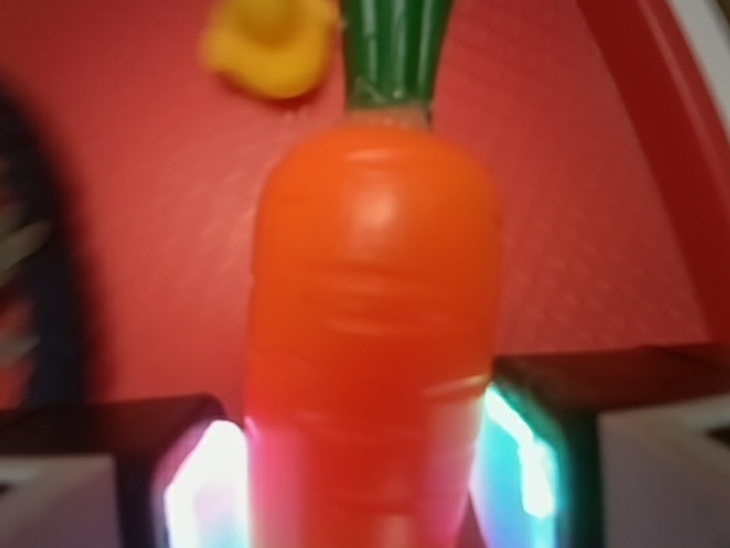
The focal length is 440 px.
(1) What depth would a depth sensor at the camera report for the point at (158, 221)? (in cm) Roughly is fine.
Solution: 12 centimetres.
(2) What distance separates the point at (540, 58) from the camera? (in cm) Roughly is fine.
Solution: 13 centimetres.
(3) The point at (2, 111) closer than 9 centimetres to the lens?
Solution: No.
(4) How much distance separates the camera from the point at (56, 306)? (in cm) Roughly is fine.
Solution: 11 centimetres.
(5) How far does the point at (631, 332) lie from the point of view of this shot? (in cm) Roughly is fine.
Solution: 13 centimetres.
(6) The point at (719, 14) nearer to the lens than the point at (93, 227)?
Solution: No.
